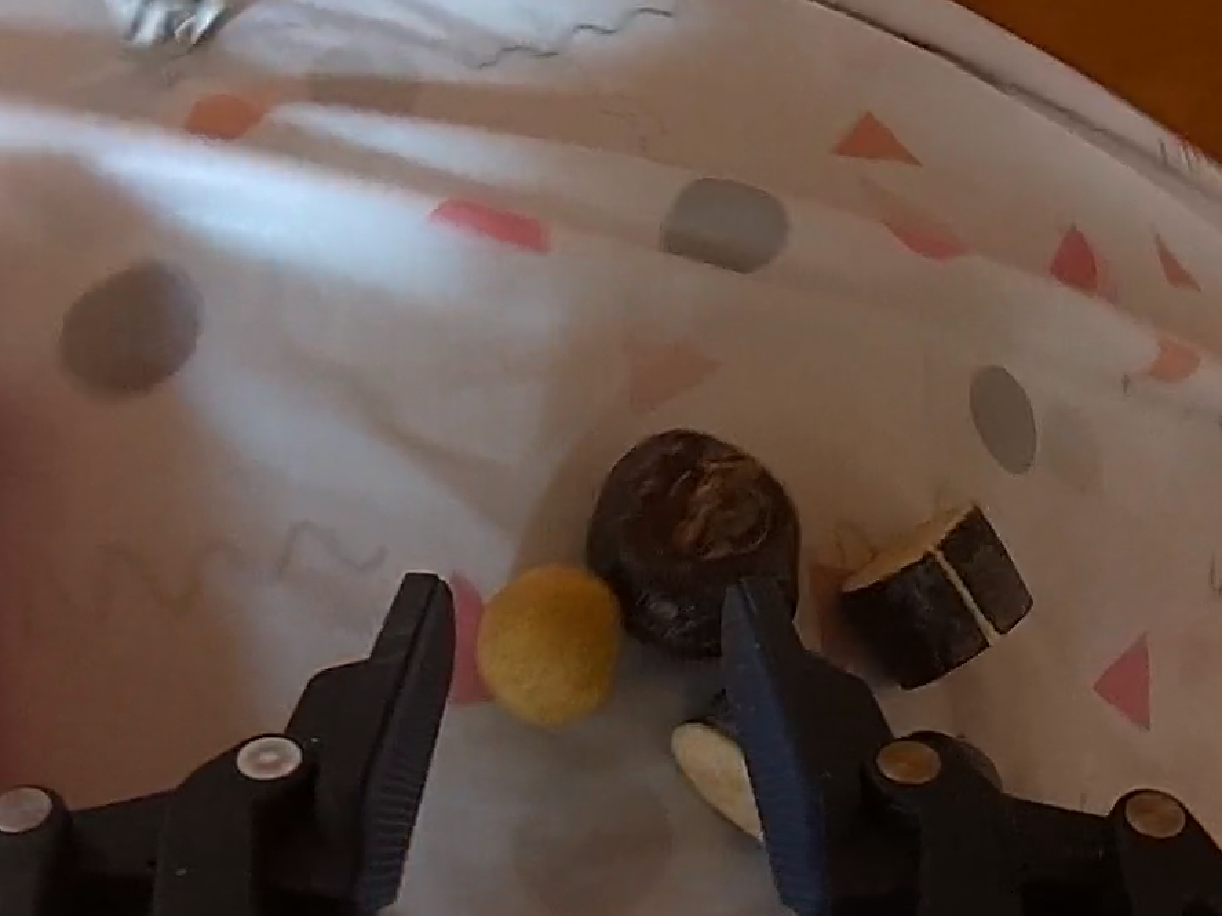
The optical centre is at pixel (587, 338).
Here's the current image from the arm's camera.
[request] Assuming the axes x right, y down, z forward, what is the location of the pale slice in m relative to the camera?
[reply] 0.024, 0.072, 0.140
